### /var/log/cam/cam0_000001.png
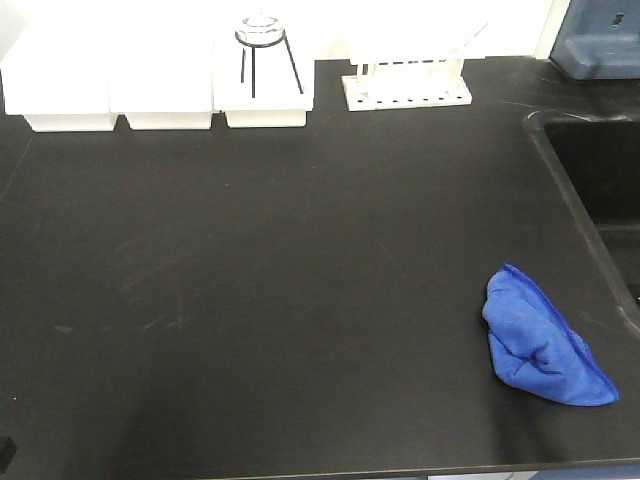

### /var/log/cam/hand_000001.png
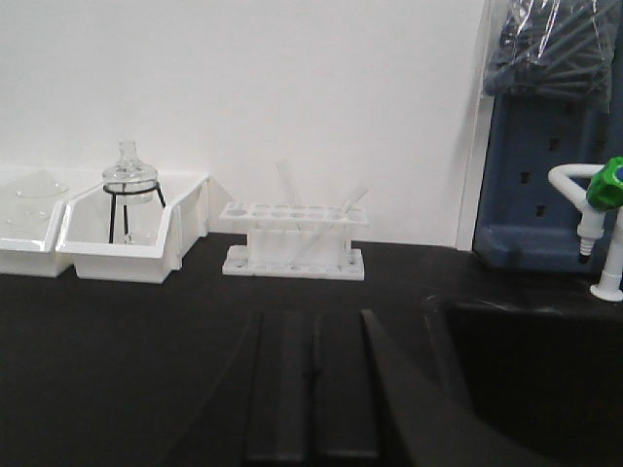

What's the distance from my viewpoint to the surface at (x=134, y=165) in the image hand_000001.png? 0.717 meters.
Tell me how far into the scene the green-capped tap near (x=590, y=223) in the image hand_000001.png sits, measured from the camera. 0.670 meters.
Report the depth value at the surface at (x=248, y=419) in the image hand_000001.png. 0.079 meters.
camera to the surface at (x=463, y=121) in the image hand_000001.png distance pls 0.808 meters.
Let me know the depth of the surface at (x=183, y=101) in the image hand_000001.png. 0.825 meters.
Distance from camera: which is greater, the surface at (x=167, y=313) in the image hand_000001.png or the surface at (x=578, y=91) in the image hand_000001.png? The surface at (x=578, y=91) in the image hand_000001.png.
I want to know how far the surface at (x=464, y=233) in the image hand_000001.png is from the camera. 0.860 meters.
